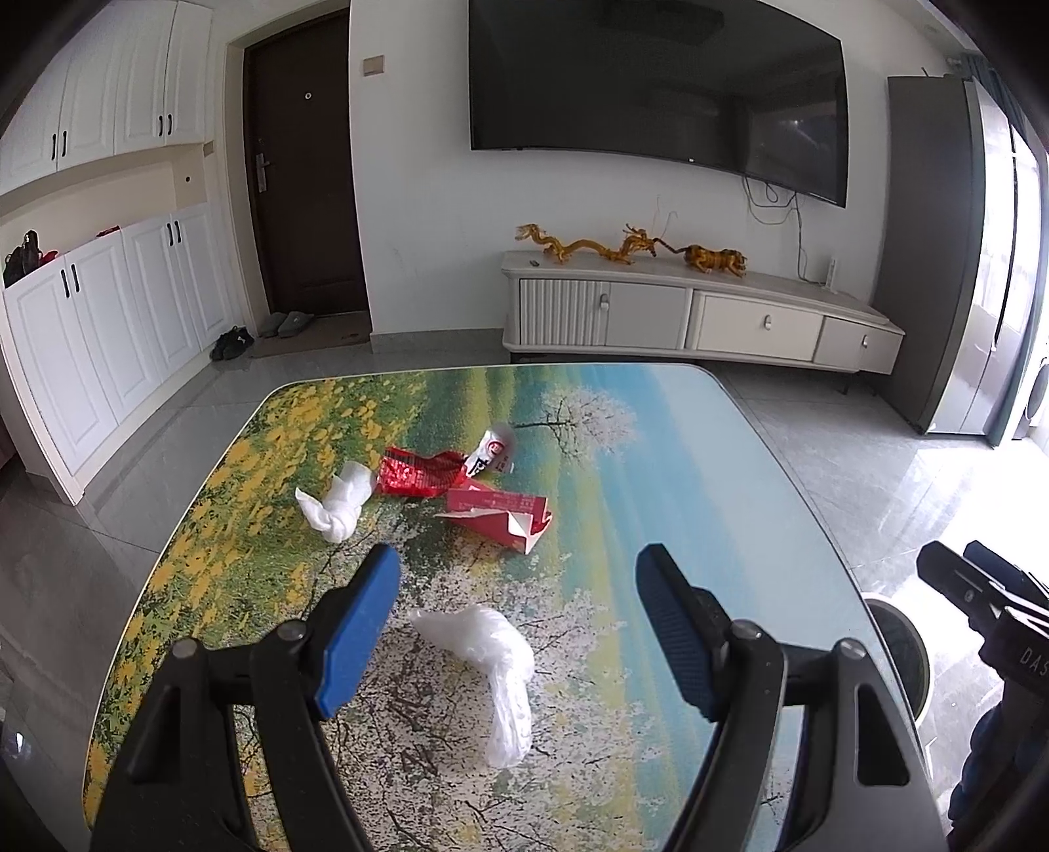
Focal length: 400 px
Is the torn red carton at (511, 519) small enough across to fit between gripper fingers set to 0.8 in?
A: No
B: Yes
A
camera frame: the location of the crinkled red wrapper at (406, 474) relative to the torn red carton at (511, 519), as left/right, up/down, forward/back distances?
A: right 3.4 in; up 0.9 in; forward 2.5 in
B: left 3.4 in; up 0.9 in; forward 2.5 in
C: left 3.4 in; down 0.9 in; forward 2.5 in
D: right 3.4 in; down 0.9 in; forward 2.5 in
B
